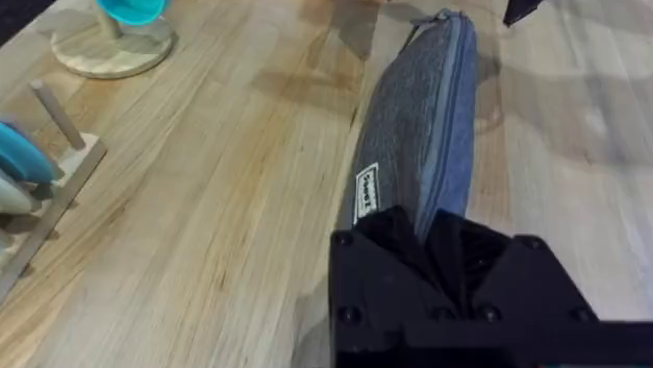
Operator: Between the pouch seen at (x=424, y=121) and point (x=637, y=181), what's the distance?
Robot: 23.9 centimetres
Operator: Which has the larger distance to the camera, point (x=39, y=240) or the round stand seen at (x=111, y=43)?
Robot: The round stand seen at (x=111, y=43)
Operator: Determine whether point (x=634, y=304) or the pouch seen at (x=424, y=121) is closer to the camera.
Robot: The pouch seen at (x=424, y=121)
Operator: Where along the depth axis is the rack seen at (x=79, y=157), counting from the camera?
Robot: 25.8 centimetres
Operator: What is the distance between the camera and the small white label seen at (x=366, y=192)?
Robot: 23.4 centimetres
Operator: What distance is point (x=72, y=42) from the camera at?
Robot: 33.3 centimetres
